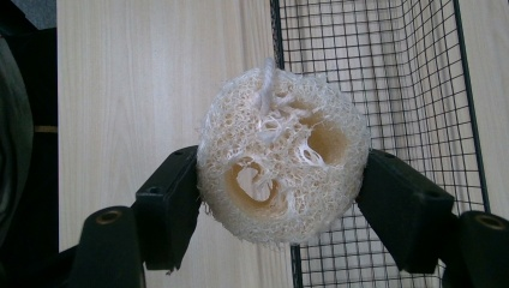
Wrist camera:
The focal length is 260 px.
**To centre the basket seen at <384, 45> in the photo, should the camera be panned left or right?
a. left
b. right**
b

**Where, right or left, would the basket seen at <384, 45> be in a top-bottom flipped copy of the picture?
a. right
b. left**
a

